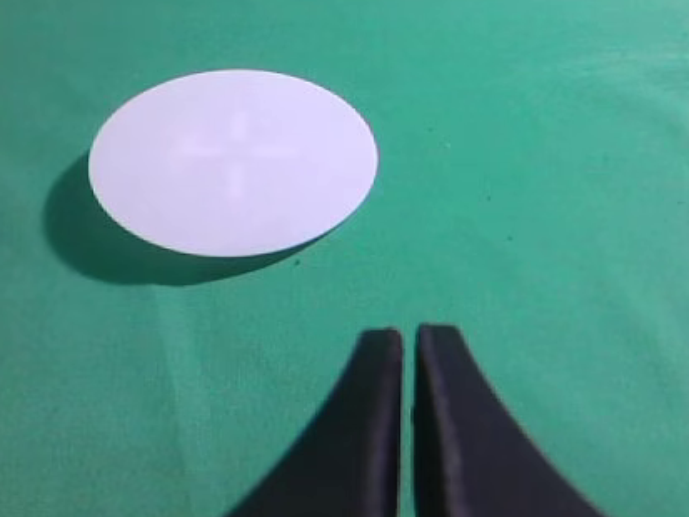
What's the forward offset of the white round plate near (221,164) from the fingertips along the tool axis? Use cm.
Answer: 22.3
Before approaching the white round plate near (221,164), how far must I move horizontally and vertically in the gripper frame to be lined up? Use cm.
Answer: left by 7.8, down by 4.7
